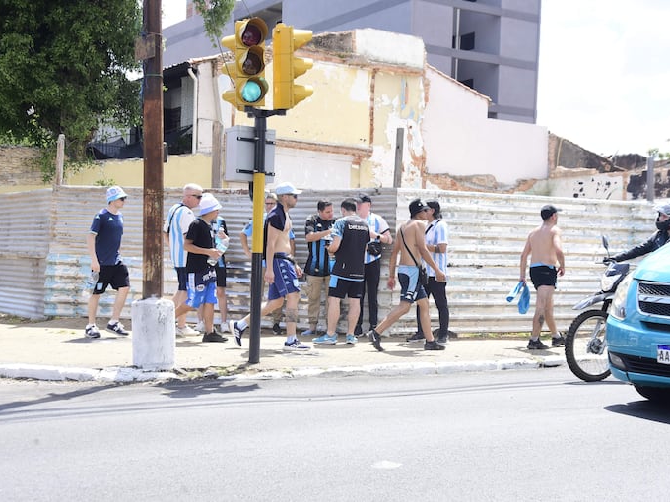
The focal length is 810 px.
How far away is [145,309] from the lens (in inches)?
329

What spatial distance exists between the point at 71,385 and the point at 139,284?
16.6 ft

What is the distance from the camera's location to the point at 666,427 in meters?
5.88

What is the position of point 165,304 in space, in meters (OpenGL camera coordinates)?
(-1.76, -0.56, -8.46)

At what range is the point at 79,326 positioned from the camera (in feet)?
40.5

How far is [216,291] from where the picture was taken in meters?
11.7

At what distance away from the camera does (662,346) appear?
6.04 metres

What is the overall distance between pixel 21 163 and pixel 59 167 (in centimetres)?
1458

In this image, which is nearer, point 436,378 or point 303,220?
point 436,378

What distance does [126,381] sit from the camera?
8.14 metres

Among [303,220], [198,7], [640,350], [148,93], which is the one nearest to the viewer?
[640,350]

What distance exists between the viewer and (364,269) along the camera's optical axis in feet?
35.3

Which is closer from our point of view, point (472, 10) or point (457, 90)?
point (457, 90)

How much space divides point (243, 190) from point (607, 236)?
5.90 meters

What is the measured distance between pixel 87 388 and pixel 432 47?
124 ft

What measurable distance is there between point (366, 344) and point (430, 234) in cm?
172

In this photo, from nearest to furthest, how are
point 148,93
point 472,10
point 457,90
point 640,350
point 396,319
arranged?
point 640,350 < point 148,93 < point 396,319 < point 457,90 < point 472,10

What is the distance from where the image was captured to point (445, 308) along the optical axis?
36.2 ft

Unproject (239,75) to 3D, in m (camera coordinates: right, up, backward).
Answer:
(-0.99, 1.83, -8.47)

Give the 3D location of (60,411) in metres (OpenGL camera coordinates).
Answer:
(-2.23, -1.31, -6.65)

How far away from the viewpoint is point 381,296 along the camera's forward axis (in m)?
11.7

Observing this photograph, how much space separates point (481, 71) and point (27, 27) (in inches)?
1119

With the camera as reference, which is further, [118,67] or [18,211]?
[118,67]
